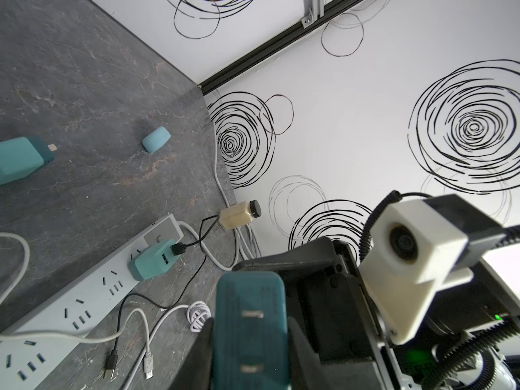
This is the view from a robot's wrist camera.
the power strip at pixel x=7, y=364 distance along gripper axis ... 2.6 centimeters
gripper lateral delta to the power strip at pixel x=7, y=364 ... left 17.2 centimeters
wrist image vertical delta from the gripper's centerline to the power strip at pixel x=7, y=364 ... down 8.1 centimeters
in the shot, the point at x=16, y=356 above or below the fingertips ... below
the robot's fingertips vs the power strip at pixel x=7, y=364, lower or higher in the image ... higher
